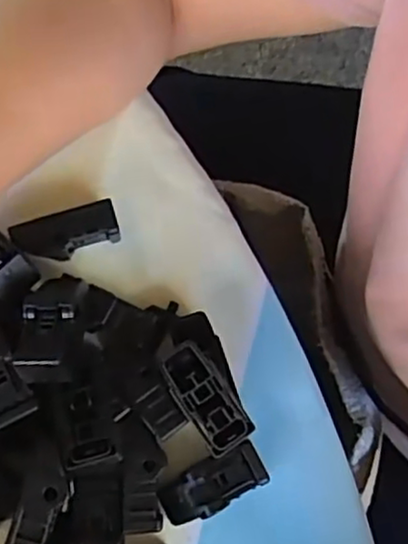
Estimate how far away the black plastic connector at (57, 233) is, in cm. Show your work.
Edges: (16, 249), (117, 219)
True size ≈ 5.0 cm
Size in pixels = √((117 - 16)² + (249 - 219)²) = 105 px
Focal length ≈ 680 px
Distance = focal length × true size / size in pixels = 680 × 5.0 / 105 = 32.4 cm
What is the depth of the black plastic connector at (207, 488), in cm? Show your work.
Edges: (164, 512), (259, 457)
True size ≈ 5.0 cm
Size in pixels = √((259 - 164)² + (512 - 457)²) = 110 px
Distance = focal length × true size / size in pixels = 680 × 5.0 / 110 = 30.9 cm
